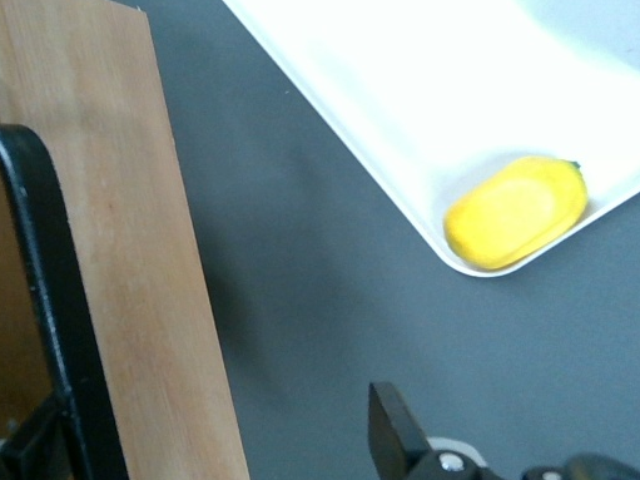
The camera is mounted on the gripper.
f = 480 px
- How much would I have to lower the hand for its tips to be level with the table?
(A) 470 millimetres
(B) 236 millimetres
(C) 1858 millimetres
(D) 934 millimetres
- (B) 236 millimetres
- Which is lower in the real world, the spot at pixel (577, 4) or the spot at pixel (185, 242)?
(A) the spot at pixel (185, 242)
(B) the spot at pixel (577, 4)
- (B) the spot at pixel (577, 4)
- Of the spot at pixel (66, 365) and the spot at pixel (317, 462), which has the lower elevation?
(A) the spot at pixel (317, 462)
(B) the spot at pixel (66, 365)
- (A) the spot at pixel (317, 462)
